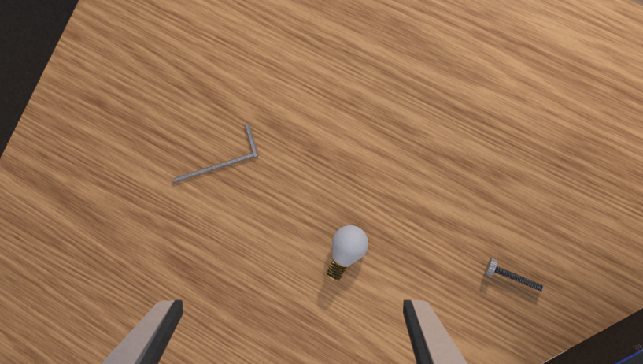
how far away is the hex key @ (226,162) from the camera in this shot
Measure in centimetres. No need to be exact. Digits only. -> 39
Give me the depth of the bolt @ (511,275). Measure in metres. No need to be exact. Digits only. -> 0.35
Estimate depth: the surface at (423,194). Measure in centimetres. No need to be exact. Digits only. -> 37
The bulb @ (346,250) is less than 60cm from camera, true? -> yes
